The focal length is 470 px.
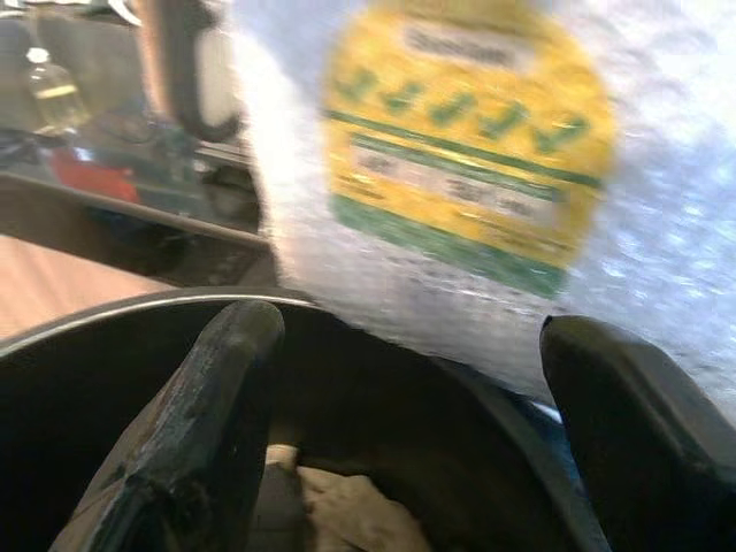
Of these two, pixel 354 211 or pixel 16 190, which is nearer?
pixel 354 211

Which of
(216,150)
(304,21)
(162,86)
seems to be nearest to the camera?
(304,21)

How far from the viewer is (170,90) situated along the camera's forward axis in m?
0.283

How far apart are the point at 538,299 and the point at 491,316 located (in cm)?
2.4

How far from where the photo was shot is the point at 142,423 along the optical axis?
61mm

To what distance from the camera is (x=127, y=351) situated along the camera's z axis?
0.231 m

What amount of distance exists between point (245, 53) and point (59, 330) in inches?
6.01

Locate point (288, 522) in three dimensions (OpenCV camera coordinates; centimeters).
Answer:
(-4.7, 13.6, 25.2)

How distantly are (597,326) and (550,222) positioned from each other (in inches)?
1.97

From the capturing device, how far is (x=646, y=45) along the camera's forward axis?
0.095m

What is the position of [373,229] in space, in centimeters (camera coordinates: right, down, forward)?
(0.0, -1.7, 17.5)

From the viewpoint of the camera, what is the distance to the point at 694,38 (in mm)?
92

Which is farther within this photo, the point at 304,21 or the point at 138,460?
the point at 304,21

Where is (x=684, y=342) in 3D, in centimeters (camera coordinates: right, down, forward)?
(9.4, 2.1, 13.9)

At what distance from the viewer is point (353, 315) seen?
226 millimetres

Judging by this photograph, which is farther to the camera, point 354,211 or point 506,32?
point 354,211

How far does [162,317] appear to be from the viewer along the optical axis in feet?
0.748

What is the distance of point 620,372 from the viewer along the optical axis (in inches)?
2.85

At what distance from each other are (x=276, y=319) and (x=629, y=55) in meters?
0.092

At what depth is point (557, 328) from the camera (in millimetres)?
98

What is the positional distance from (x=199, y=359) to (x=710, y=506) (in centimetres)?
7.1

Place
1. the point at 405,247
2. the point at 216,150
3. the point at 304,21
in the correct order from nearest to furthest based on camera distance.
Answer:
1. the point at 304,21
2. the point at 405,247
3. the point at 216,150

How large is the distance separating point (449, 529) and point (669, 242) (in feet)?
0.647
